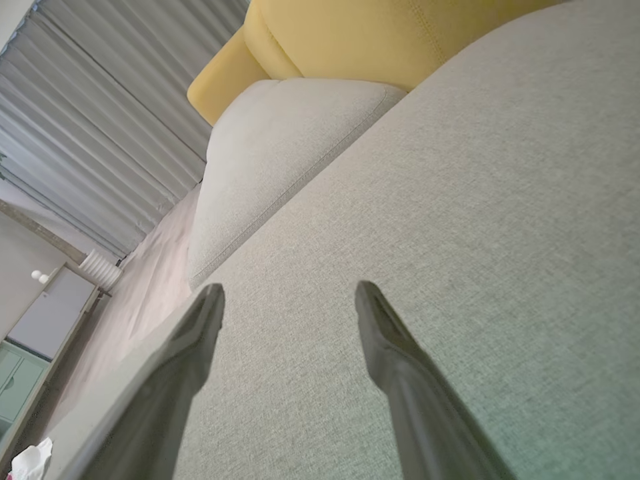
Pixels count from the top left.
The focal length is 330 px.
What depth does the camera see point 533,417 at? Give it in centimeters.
12.7
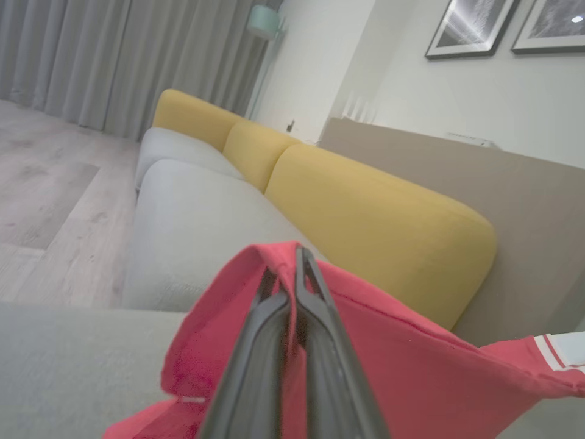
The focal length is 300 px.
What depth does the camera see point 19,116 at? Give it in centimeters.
235.7
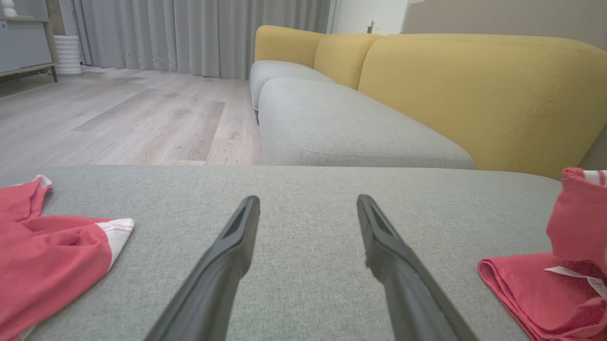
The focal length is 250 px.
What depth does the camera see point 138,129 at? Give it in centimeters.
141.4
